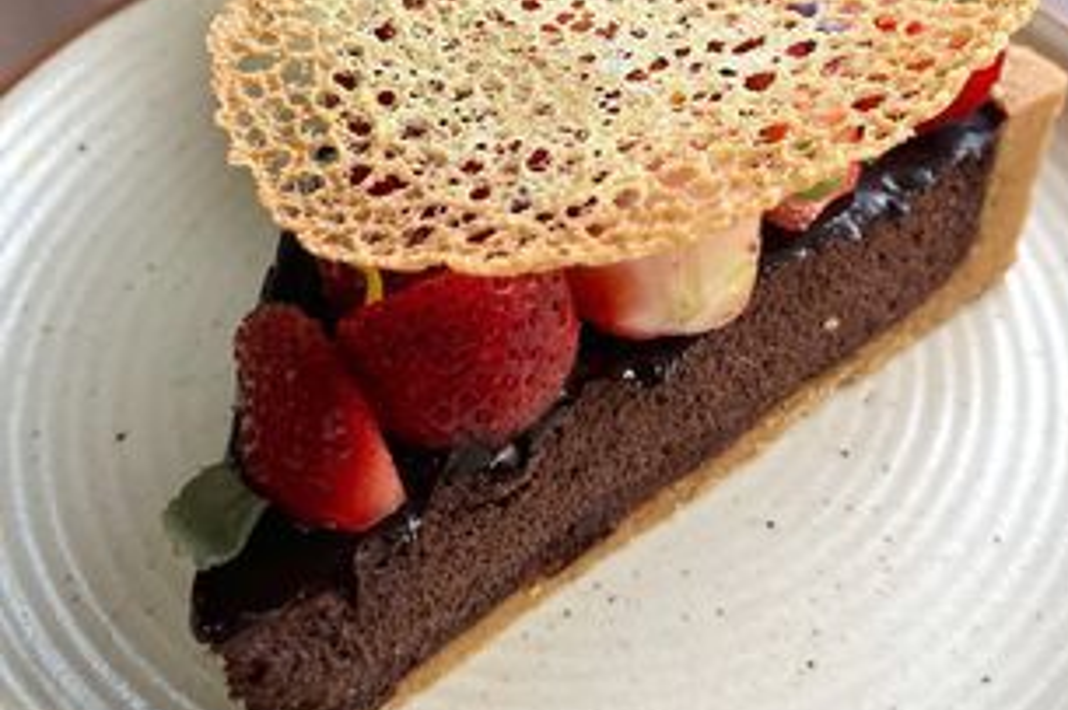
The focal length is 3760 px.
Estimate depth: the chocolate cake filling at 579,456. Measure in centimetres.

The depth is 45.6 cm.

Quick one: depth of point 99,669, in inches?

That's 16.9 in.

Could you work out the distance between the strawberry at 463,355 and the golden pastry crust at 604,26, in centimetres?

Looks like 5.4 cm.

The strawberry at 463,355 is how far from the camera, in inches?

Estimated at 16.9 in.

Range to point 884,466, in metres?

Approximately 0.468 m.

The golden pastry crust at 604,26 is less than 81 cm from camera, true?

Yes.

